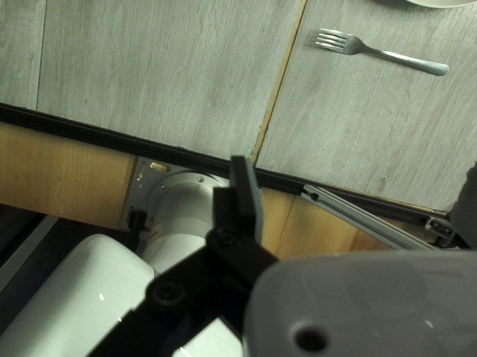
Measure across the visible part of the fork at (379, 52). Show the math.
Actual size ≈ 17.4 cm
Edge pixels: (318, 36), (447, 71)
Size in pixels = √((447 - 318)² + (71 - 36)²) = 134 px
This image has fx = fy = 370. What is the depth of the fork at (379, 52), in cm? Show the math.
Distance = focal length × actual size / size in pixels = 370 × 17.4 / 134 = 48.0 cm
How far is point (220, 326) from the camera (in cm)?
29.4
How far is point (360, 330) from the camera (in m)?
0.065
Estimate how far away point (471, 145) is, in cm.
50.7
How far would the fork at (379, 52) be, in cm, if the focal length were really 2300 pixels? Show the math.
Distance = focal length × actual size / size in pixels = 2300 × 17.4 / 134 = 298.7 cm
